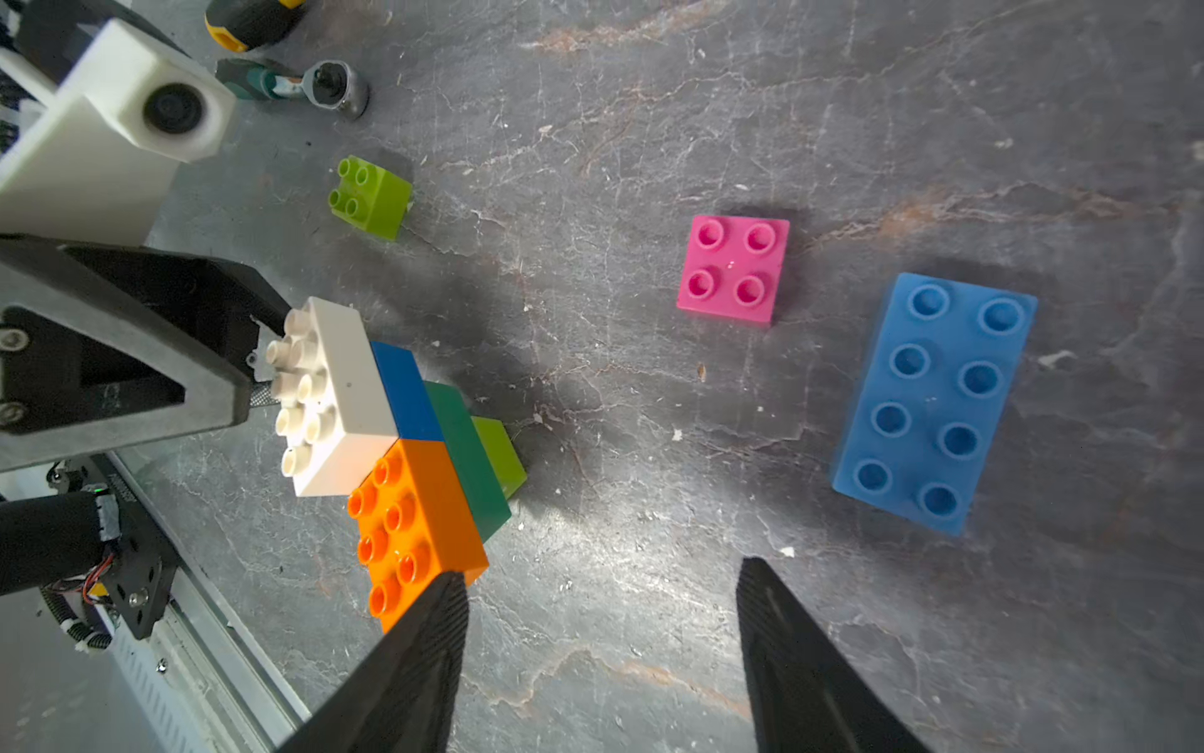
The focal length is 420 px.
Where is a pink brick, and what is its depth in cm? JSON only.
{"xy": [734, 271], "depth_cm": 14.3}
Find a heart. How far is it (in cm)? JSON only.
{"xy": [405, 443], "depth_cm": 14.2}
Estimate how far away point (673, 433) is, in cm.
16.7
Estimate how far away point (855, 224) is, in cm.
14.6
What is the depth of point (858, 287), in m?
0.14
